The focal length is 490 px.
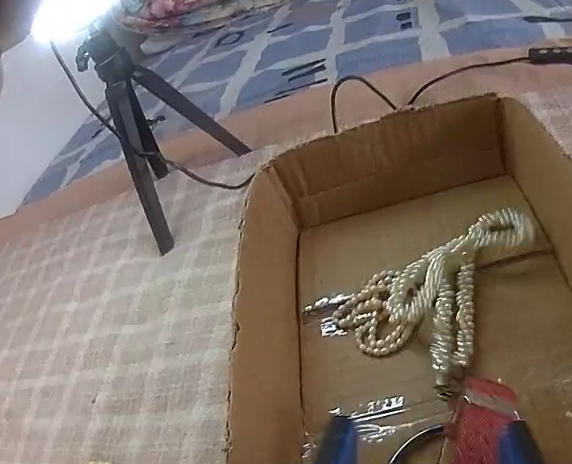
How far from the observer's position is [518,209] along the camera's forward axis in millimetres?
272

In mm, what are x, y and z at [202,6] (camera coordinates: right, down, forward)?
(-226, -529, 1054)

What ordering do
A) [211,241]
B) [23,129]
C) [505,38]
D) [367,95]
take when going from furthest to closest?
[23,129]
[505,38]
[367,95]
[211,241]

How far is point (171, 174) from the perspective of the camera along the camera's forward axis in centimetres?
52.0

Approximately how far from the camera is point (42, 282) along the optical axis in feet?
1.604

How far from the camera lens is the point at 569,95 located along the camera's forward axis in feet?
1.157

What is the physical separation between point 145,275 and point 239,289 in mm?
192

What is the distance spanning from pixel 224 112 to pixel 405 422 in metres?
0.522

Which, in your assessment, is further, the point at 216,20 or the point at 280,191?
the point at 216,20

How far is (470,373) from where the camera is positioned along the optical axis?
211 millimetres

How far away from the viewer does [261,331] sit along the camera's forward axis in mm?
239

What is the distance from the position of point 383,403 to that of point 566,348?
95mm

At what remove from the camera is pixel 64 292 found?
1.481ft

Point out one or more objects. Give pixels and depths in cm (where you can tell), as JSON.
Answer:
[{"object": "red-strapped watch", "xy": [473, 456], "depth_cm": 12.0}, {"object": "pearl necklace", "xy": [449, 275]}, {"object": "open cardboard box", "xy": [272, 322], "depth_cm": 25.3}]

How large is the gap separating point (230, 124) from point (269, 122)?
0.056 meters

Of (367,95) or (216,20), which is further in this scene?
(216,20)

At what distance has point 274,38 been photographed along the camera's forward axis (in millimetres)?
825

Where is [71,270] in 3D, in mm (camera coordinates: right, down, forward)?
(-228, 32, 473)
